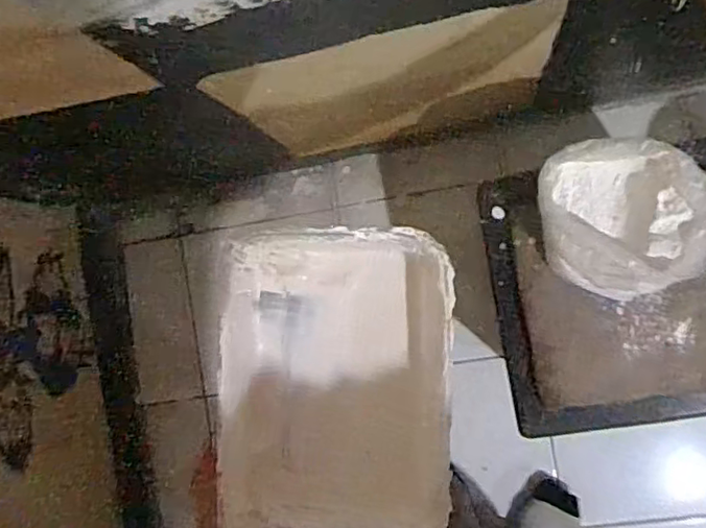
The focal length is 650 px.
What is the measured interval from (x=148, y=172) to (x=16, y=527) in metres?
0.51

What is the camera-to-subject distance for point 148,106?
36.88 inches

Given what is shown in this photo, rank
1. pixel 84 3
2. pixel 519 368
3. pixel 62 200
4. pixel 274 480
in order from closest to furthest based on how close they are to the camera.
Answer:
1. pixel 274 480
2. pixel 84 3
3. pixel 519 368
4. pixel 62 200

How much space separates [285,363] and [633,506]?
832mm

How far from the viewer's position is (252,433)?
37.0 cm

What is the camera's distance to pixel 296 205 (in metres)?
1.10

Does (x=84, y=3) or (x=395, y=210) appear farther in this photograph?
(x=395, y=210)

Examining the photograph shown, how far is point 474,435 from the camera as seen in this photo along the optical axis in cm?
111.3

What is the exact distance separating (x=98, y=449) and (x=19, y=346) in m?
0.20

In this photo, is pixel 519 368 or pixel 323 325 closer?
pixel 323 325

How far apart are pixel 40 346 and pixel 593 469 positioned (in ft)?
2.81

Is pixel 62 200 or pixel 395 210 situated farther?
pixel 395 210

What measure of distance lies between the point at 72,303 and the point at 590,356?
2.420 feet

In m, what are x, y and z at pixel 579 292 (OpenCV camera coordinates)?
(0.238, 0.030, 0.680)

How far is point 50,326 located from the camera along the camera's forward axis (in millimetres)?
965

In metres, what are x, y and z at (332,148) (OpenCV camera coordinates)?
(-0.029, -0.167, 0.955)

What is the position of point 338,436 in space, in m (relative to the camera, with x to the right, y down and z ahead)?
(-0.008, 0.099, 0.372)

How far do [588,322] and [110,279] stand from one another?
70.4 cm

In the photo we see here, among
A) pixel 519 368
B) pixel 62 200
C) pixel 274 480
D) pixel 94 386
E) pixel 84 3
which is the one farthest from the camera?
pixel 94 386

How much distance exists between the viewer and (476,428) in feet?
3.65

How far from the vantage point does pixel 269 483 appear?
1.197ft

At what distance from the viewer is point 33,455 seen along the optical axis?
3.007 feet

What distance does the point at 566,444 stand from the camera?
1043 mm
